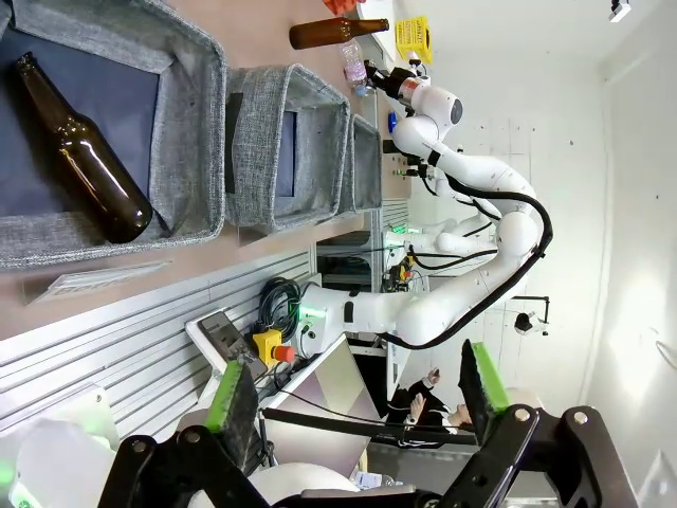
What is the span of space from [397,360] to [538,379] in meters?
1.998

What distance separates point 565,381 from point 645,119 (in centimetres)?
253.6

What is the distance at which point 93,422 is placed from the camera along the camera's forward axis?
16.52 inches

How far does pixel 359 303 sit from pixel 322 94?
1.916 ft

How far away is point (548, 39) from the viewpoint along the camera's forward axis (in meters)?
2.566

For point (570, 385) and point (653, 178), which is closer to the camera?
point (653, 178)

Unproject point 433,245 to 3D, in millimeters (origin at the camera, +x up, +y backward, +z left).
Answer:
(86, -2095, -520)

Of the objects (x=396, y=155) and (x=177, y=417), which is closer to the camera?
(x=177, y=417)

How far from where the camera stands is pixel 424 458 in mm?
3006

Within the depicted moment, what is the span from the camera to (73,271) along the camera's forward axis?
28.6 cm

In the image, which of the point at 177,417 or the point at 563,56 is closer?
the point at 177,417

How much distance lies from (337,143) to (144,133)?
0.410m

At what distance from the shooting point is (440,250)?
2.026 m

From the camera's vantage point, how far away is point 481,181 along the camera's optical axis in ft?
3.072

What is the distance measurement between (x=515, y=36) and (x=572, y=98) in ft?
2.597

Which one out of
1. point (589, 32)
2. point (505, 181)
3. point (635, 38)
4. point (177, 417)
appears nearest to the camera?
point (177, 417)

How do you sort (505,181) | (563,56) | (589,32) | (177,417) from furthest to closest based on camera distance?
1. (563,56)
2. (589,32)
3. (505,181)
4. (177,417)

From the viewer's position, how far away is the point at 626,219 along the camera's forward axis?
255.4 centimetres

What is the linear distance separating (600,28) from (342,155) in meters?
2.930

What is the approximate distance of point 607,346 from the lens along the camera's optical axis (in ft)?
9.059

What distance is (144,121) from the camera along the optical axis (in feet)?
1.184

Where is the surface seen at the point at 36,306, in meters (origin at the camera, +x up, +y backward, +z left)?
(-0.039, -0.255, 0.261)

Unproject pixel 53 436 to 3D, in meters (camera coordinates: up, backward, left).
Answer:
(-0.217, -0.341, 0.353)
